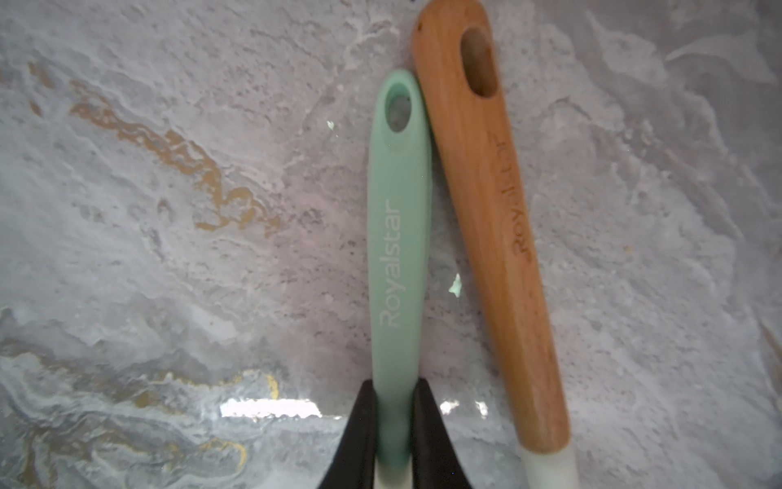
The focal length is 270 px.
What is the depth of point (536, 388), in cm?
8.1
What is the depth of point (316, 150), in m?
0.088
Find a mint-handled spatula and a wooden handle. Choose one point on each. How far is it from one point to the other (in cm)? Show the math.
Mint-handled spatula: at (400, 143), depth ~ 7.6 cm
Wooden handle: at (452, 31), depth ~ 6.9 cm
Difference across the image ~ 2.7 cm
Depth difference = 7.6 - 6.9 = 0.7 cm
Distance = sqrt(difference across the image**2 + depth difference**2) = sqrt(2.7**2 + 0.7**2) = 2.8 cm
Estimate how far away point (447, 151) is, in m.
0.075
